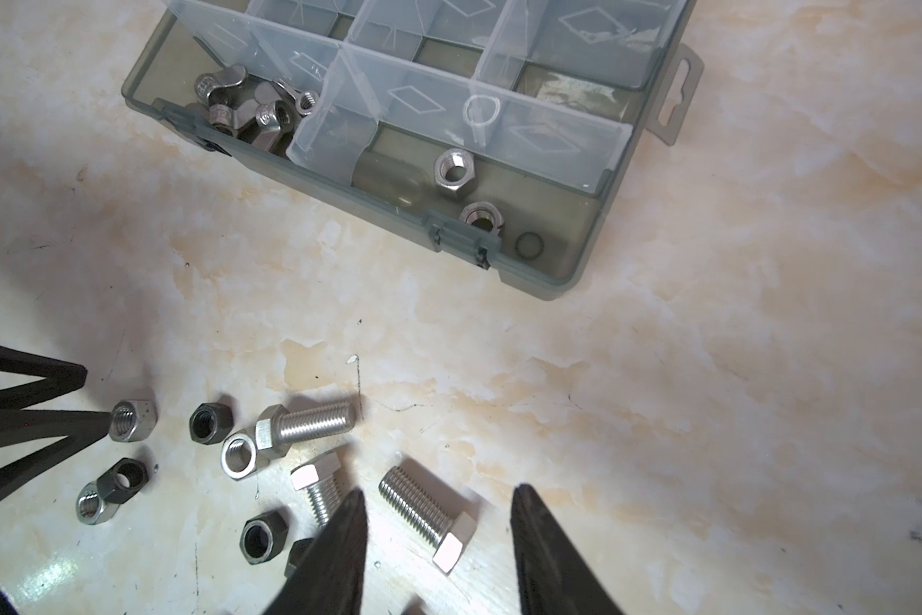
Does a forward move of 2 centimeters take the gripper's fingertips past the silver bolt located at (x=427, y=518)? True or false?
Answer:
false
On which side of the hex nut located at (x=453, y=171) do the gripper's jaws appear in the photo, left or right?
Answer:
left
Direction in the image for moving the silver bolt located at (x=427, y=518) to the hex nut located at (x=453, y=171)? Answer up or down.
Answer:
up
